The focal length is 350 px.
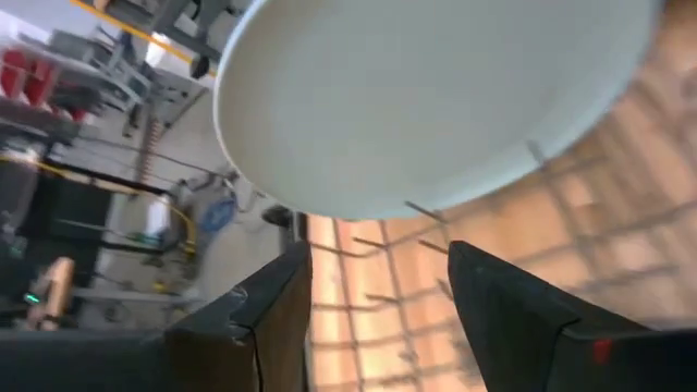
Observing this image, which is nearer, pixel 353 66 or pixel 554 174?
pixel 353 66

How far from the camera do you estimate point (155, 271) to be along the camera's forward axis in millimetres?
2665

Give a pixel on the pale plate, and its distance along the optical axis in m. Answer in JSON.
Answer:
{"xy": [437, 98], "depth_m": 0.227}

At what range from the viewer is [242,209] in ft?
7.381

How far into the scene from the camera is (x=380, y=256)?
42.1 centimetres

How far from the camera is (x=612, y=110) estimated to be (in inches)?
11.69

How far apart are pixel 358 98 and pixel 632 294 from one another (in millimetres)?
244

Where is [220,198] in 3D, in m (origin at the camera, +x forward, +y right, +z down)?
(2.497, -0.927, -0.005)

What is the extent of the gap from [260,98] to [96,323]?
2630 mm

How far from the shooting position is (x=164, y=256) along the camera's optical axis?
8.696 feet

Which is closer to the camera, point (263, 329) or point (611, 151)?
point (263, 329)

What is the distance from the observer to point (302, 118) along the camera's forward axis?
0.734 feet

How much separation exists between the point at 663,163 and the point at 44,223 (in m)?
2.888

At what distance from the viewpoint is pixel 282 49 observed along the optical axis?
0.591 feet

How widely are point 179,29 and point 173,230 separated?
56.41 inches

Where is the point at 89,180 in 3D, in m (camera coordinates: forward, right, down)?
(2.438, -1.825, -0.134)

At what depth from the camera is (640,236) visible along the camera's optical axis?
26.2 cm

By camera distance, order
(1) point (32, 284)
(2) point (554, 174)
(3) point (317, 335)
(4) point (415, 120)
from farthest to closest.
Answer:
(1) point (32, 284) → (3) point (317, 335) → (2) point (554, 174) → (4) point (415, 120)
